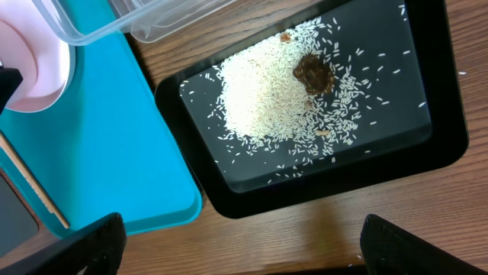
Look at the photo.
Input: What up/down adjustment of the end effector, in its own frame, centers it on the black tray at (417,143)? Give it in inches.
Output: Down: 1.9 in
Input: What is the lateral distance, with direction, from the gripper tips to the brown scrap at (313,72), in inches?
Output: Right: 2.7 in
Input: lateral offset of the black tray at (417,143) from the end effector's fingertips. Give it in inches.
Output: Right: 7.6 in
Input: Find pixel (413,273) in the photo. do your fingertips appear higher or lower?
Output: Higher
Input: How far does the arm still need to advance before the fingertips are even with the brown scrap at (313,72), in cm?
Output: 17.1 cm
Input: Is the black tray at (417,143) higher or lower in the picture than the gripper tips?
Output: Higher
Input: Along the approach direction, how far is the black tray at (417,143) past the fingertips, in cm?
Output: 17.2 cm
